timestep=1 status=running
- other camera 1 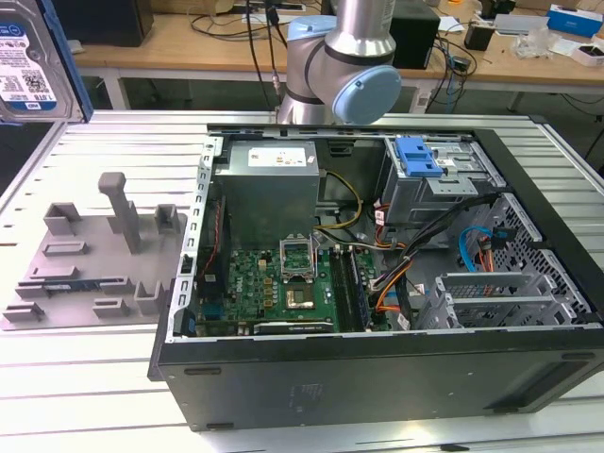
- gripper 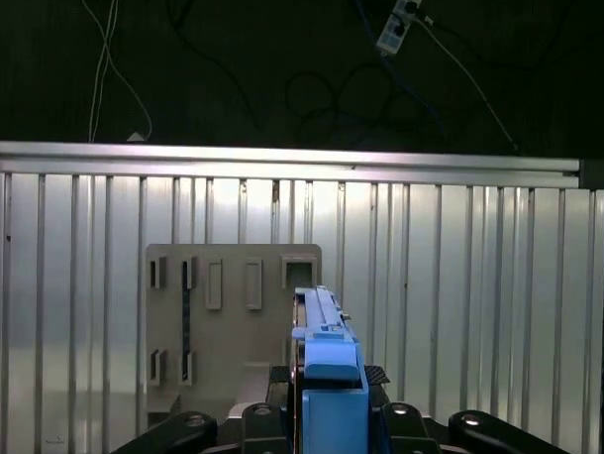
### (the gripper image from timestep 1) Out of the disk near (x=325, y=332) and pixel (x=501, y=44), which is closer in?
Comparing how far the disk near (x=325, y=332) and pixel (x=501, y=44) are from the camera, the nearer is the disk near (x=325, y=332).

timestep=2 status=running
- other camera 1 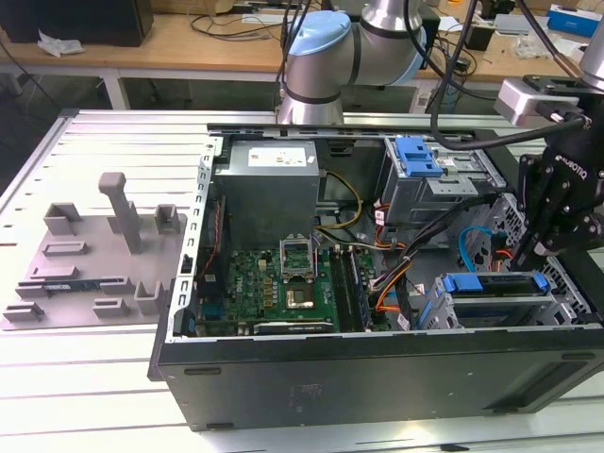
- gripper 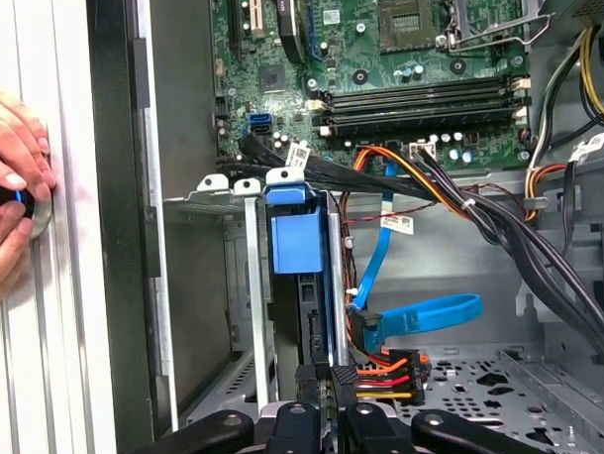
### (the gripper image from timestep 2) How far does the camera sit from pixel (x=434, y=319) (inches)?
The depth of pixel (x=434, y=319) is 7.8 inches.

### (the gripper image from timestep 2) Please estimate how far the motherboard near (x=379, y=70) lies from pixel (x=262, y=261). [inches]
Going straight from the motherboard near (x=379, y=70) to pixel (x=262, y=261) covers 8.0 inches.

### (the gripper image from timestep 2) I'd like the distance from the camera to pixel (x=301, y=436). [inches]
The distance from the camera to pixel (x=301, y=436) is 3.7 inches.

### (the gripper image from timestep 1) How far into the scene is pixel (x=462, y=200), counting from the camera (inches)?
The distance between the lens and pixel (x=462, y=200) is 19.2 inches.

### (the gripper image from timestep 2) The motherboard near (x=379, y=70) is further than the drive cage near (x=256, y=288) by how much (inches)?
The motherboard near (x=379, y=70) is more remote from the camera than the drive cage near (x=256, y=288) by 5.1 inches.

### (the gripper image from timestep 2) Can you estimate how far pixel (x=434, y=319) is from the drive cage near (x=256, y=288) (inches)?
Pixel (x=434, y=319) lies at a distance from the drive cage near (x=256, y=288) of about 3.6 inches.

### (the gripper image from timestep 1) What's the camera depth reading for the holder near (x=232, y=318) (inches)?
From the lens, the holder near (x=232, y=318) is about 18.2 inches away.

